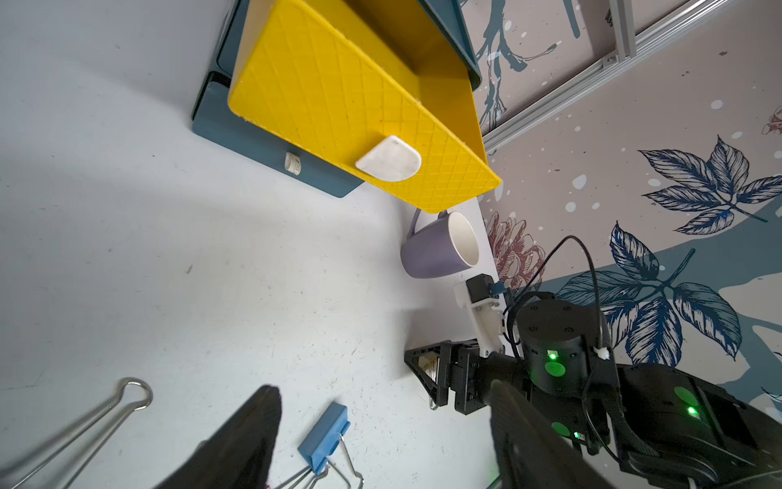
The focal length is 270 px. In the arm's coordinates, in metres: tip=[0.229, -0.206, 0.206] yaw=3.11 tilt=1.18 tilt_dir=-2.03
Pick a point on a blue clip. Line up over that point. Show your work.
Blue clip: pixel (319, 445)
Going straight down, the gripper lands at: (207, 404)
Gap right in the image ≈ 0.096 m
Gap up in the image ≈ -0.030 m
Image right, in the arm's axes = (cos(yaw), sin(yaw)) = (cos(3.11), sin(3.11)) = (-1.000, 0.032)
Image up, in the arm's axes = (-sin(yaw), cos(yaw)) = (-0.032, -1.000)
Move = gap right * image right + gap up * image up = 0.096 * (-1.000, 0.032) + (-0.030) * (-0.032, -1.000) = (-0.095, 0.033) m
Goal = tip + move = (0.229, -0.206) + (-0.095, 0.033) = (0.134, -0.173) m
Length of the move = sqrt((-0.095)^2 + 0.033^2) = 0.101 m
Already lined up (within 0.02 m)? 0.101 >= 0.02, so no
